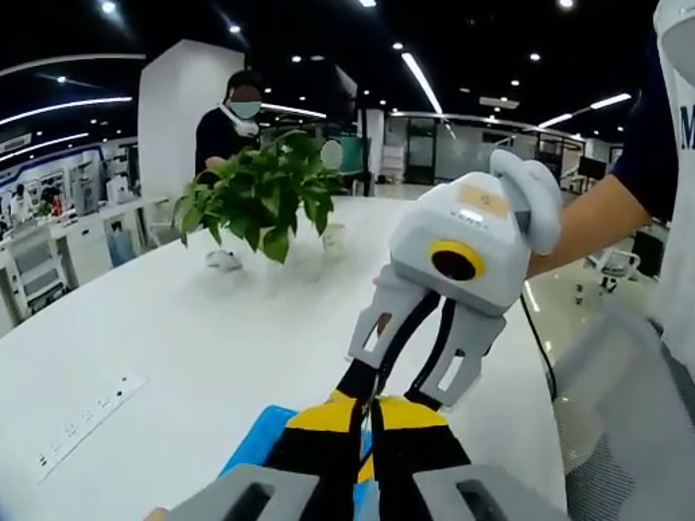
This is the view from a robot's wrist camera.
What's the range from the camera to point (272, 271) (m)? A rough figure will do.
About 0.72 m.
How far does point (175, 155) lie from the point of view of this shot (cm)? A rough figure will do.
Estimated at 272 cm.
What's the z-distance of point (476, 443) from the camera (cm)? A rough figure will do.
The depth is 25 cm.
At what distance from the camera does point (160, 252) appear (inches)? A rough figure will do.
It's 34 in away.
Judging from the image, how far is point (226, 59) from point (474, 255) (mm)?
Looks like 4068 mm.
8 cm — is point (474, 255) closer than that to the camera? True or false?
false
